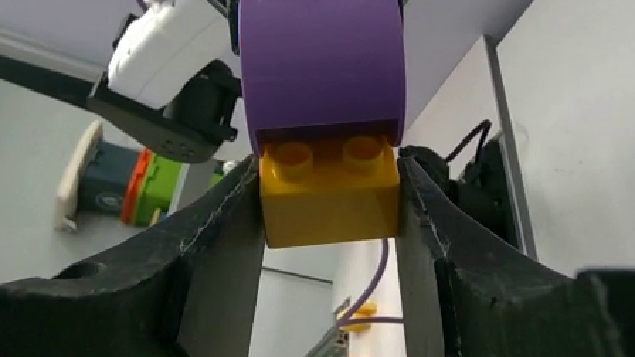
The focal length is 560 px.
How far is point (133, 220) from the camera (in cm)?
253.5
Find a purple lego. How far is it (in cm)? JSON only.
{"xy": [321, 41], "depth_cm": 10.1}
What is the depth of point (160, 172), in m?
2.558
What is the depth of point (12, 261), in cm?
233.6
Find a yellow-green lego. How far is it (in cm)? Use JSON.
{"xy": [328, 190], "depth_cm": 11.4}
